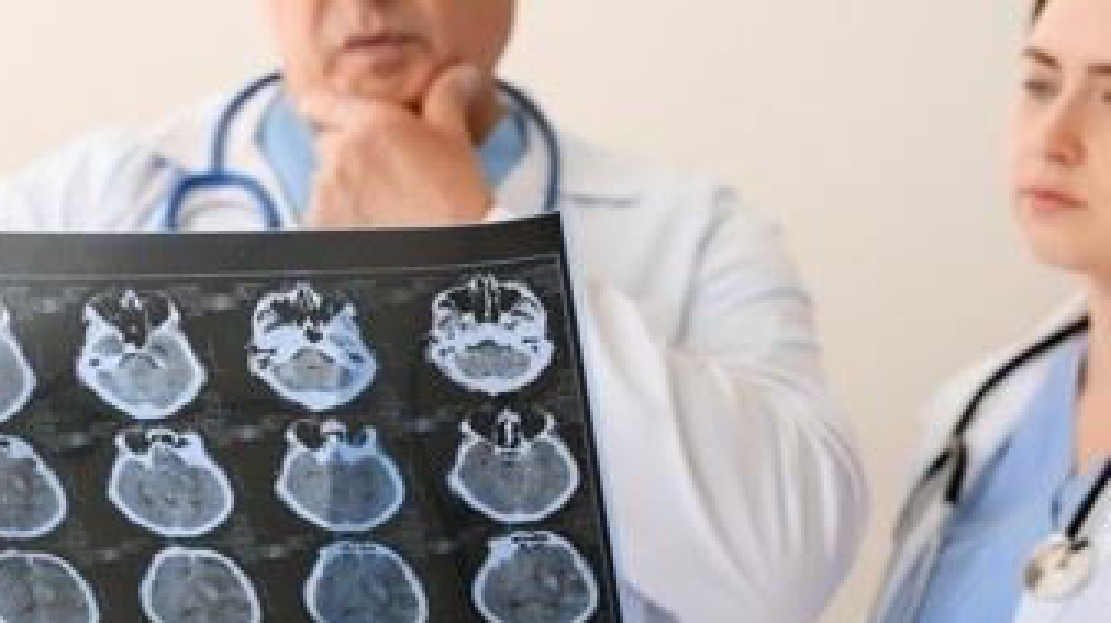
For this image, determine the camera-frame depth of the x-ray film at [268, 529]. about 1787 millimetres
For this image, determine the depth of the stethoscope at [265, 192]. about 2040 millimetres
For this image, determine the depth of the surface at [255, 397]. about 1747 millimetres
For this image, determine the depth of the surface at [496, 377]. about 1719 millimetres
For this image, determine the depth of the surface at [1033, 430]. about 2085 millimetres
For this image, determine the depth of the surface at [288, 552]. about 1792 millimetres
